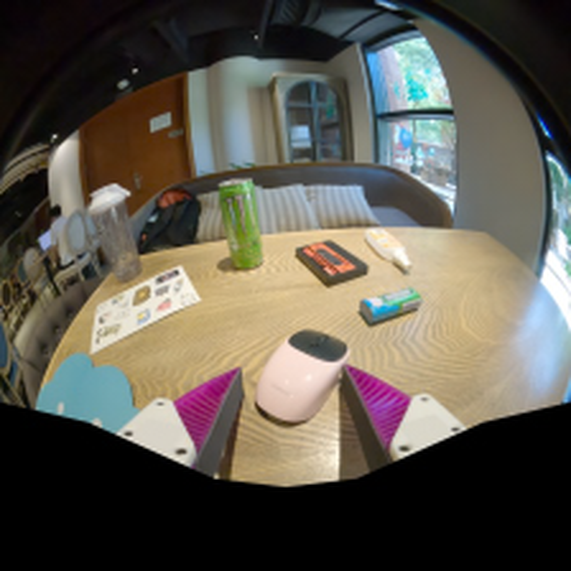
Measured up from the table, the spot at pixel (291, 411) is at 22 mm.
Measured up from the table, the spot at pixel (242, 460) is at 0 mm.
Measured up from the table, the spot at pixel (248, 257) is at 23 mm.
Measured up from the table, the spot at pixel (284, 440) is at 0 mm.
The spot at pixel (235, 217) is 97 mm above the table.
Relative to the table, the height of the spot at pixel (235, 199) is 127 mm.
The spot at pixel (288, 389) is 35 mm above the table.
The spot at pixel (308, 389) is 33 mm above the table.
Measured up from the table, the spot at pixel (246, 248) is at 40 mm.
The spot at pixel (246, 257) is 24 mm above the table.
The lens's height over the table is 192 mm.
